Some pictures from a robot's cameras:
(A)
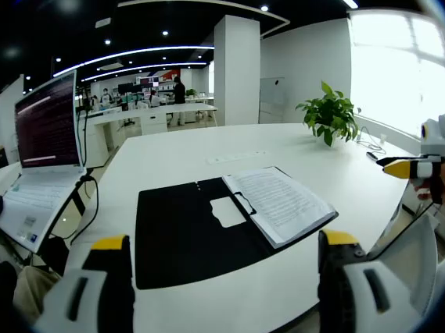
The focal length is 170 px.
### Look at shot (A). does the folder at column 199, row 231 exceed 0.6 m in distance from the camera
No.

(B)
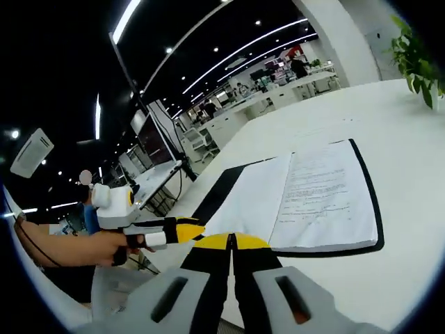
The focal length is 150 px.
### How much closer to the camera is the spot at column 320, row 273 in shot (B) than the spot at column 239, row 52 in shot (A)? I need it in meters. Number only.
2.29

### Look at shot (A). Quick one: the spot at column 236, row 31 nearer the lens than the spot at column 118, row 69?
Yes.

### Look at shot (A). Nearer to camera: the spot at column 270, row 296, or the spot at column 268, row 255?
spot at column 270, row 296

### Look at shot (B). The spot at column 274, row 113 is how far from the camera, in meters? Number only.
0.96

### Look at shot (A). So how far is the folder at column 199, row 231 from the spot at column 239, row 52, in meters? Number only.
3.06

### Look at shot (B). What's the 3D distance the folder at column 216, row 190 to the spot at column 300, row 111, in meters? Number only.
0.65

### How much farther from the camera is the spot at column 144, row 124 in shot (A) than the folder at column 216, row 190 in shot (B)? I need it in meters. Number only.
1.64

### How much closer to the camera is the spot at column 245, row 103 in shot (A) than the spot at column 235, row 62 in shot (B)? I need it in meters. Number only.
2.00

